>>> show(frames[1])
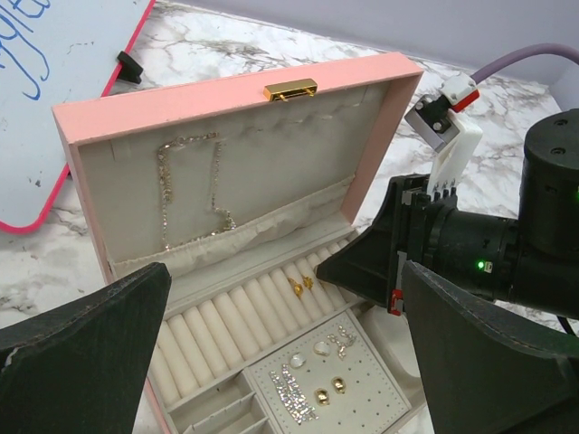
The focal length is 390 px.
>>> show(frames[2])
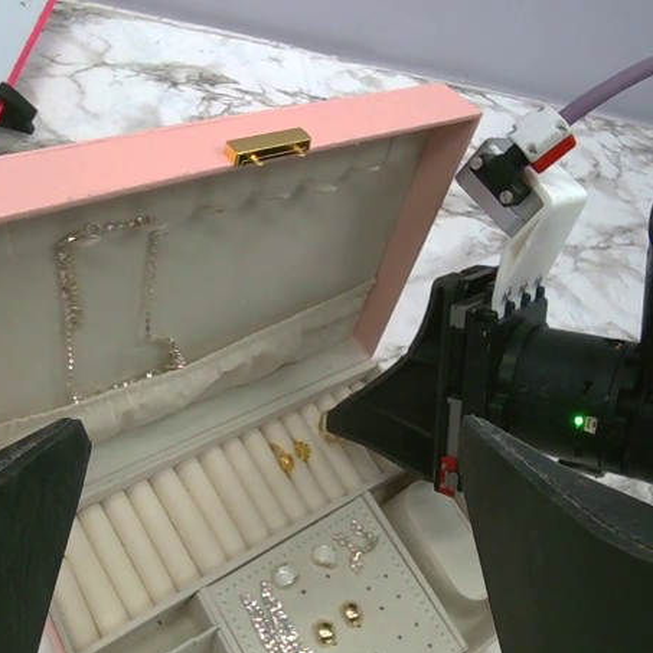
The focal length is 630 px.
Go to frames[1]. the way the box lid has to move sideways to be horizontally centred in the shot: right.
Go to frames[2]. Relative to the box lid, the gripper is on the right.
